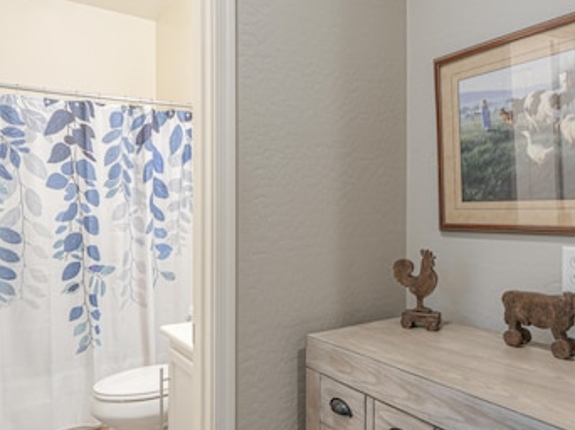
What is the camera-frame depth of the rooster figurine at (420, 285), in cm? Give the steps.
Opposite edges: (421, 250), (432, 331)
Physical size across the view: about 24.6 cm
Size in the image = sqrt((432 - 421)^2 + (331 - 250)^2) = 82 px
Focal length: about 470 px
Depth = focal length * physical size / size in the image = 470 * 24.6 / 82 = 141.0 cm
